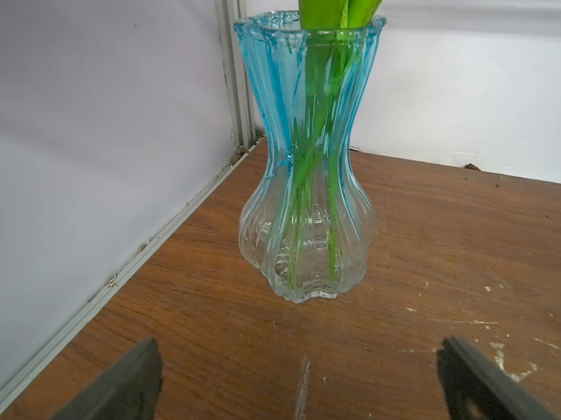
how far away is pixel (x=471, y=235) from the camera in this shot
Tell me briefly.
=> The depth is 0.300 m.
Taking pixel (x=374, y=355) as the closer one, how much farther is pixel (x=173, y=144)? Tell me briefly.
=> Around 0.166 m, I think.
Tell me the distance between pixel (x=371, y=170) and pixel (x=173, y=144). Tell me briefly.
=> About 0.272 m, straight-line.
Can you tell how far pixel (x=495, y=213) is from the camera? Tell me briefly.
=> Somewhere near 0.324 m.
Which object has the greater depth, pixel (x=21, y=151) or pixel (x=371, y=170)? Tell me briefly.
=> Pixel (x=371, y=170), by depth.
